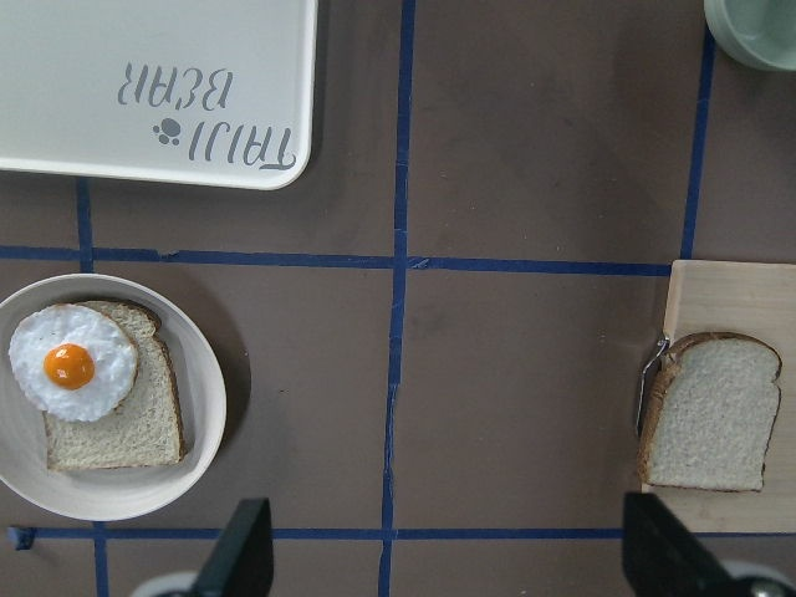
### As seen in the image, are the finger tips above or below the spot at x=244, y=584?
Above.

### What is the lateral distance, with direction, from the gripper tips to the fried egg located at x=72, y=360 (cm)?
25.6 cm to the left.

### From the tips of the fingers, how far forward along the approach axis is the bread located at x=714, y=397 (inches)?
12.0 in.

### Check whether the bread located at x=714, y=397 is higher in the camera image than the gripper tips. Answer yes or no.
Yes.

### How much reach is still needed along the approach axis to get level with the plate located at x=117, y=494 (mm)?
300 mm.

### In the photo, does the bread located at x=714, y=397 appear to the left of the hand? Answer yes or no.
No.

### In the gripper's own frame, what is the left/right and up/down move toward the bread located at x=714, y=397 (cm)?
24.4 cm to the right, 5.1 cm down.

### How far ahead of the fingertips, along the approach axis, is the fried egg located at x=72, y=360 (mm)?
267 mm.

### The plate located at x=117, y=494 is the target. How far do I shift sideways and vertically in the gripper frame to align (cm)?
24.5 cm to the left, 13.0 cm down.

